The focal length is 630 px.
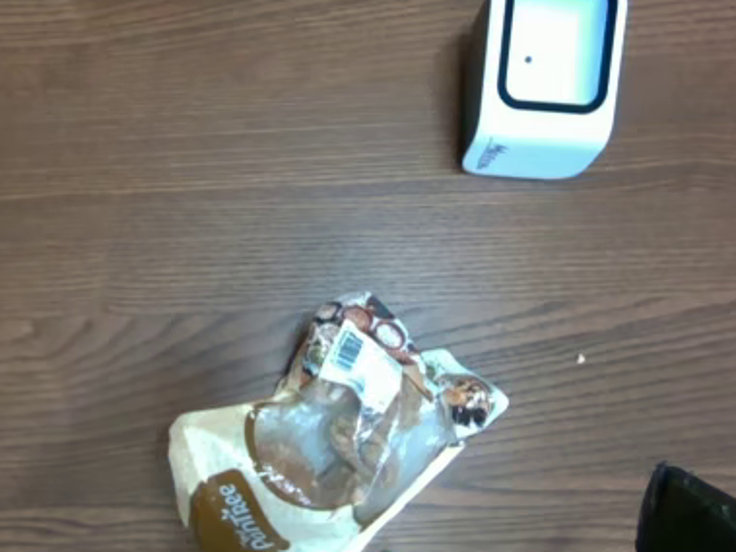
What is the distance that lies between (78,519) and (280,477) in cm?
14.0

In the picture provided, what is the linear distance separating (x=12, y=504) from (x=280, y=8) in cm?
40.2

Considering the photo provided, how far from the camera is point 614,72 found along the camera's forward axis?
0.425 m

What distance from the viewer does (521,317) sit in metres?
0.458

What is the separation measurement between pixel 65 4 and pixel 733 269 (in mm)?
536

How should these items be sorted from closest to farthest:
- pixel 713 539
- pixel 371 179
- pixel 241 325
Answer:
pixel 713 539
pixel 241 325
pixel 371 179

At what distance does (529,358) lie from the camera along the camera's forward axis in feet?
1.486

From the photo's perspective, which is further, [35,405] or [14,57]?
[14,57]

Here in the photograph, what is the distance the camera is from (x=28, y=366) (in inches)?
15.77

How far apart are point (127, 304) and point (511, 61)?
0.987 feet

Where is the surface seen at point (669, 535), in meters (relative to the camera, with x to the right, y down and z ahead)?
(0.039, 0.034, 0.086)

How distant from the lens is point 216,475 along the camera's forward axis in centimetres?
35.9

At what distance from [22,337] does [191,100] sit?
0.207 m

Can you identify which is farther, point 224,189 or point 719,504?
point 224,189

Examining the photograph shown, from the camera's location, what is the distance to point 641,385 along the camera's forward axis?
18.15 inches

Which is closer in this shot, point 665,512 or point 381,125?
point 665,512

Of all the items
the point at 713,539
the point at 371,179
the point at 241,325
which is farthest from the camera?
the point at 371,179

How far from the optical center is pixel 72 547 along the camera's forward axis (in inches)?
15.05

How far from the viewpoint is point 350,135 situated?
469mm

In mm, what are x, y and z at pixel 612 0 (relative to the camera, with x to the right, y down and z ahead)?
(154, -175, 420)

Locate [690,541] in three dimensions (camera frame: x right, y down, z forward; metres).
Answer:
(0.039, 0.033, 0.082)

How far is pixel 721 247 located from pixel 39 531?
1.691ft

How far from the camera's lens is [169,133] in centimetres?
44.9
